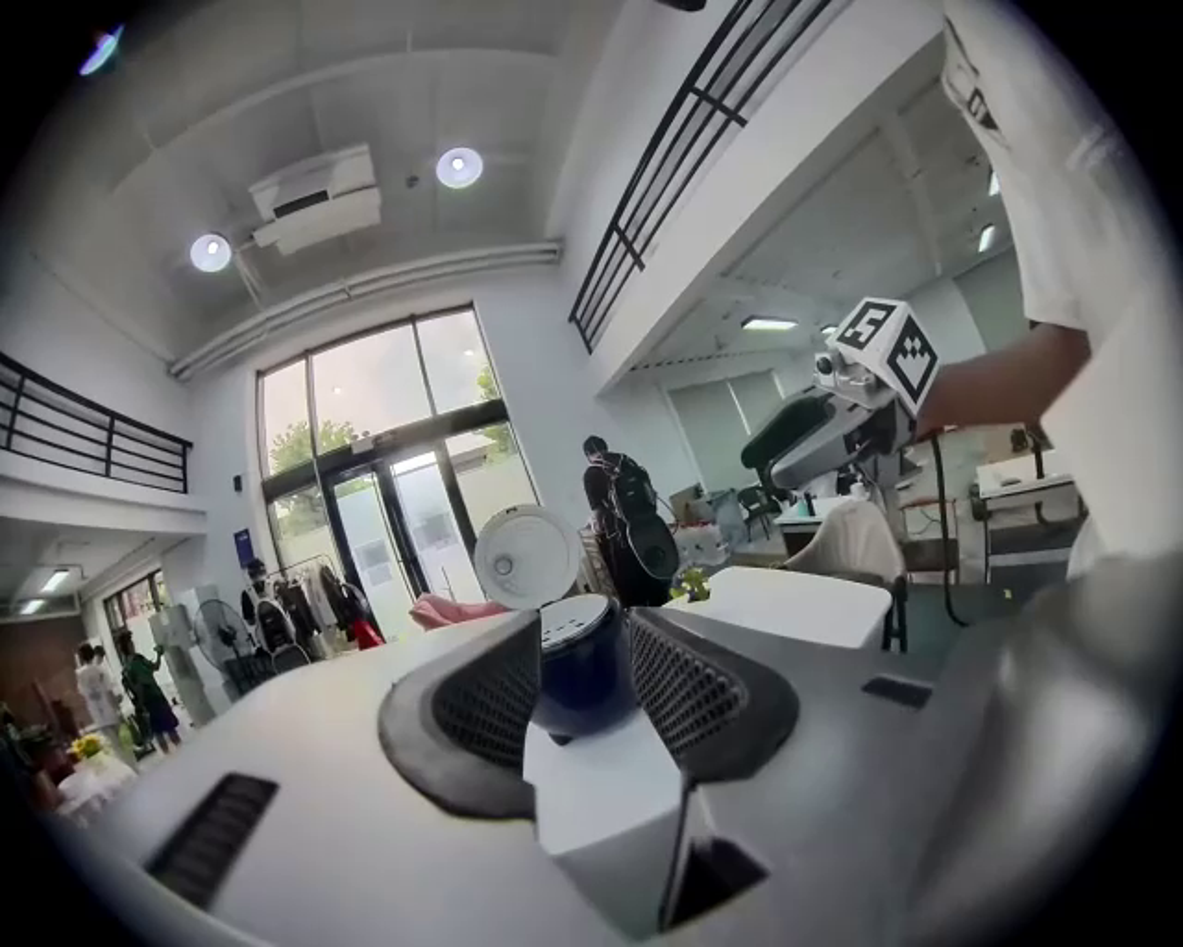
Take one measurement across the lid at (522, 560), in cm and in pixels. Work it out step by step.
Real span ≈ 26.7 cm
Endpoints: (489, 595), (562, 521)
Apparent span = √((562 - 489)² + (595 - 521)²) = 104 px
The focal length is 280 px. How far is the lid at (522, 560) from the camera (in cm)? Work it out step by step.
Depth = focal length × real span / apparent span = 280 × 26.7 / 104 = 71.9 cm
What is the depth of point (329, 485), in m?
2.785
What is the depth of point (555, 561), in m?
0.713
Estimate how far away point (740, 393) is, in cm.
466.7
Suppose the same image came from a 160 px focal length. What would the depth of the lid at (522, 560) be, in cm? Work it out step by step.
Depth = focal length × real span / apparent span = 160 × 26.7 / 104 = 41.1 cm
